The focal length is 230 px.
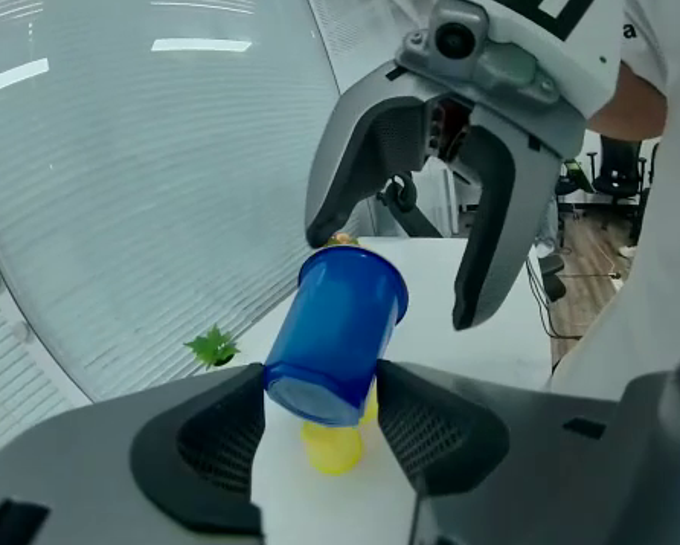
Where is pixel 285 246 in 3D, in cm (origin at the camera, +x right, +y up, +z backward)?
(-15.6, 7.4, -64.5)

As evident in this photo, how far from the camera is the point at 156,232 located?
367 mm

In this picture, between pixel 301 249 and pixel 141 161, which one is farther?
pixel 301 249

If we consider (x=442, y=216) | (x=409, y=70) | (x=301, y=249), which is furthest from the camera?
(x=442, y=216)

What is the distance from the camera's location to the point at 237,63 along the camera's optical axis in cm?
41.9

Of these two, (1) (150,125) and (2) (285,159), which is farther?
(2) (285,159)

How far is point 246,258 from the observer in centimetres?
54.6

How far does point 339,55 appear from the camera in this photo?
0.709 metres

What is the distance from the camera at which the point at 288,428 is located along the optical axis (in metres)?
0.323

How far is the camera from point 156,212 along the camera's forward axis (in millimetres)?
361

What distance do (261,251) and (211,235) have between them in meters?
0.144

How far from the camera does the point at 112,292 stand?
30.9 centimetres

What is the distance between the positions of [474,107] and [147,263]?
52.5 centimetres

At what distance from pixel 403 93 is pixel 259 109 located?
0.583 metres

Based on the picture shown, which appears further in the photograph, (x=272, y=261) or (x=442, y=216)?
(x=442, y=216)

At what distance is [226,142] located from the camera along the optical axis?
45.2 centimetres

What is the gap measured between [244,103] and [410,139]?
56.4 cm

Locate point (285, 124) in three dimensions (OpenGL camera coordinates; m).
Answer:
(-0.153, 0.433, -0.579)

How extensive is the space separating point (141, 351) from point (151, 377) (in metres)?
0.065

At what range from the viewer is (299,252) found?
690 millimetres

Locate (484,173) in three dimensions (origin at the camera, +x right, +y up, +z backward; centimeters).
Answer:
(8.4, 5.6, -11.6)

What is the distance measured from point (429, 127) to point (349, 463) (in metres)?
0.359

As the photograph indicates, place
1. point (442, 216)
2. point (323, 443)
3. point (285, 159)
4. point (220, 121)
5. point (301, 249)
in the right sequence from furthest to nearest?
point (442, 216) > point (301, 249) > point (285, 159) > point (220, 121) > point (323, 443)
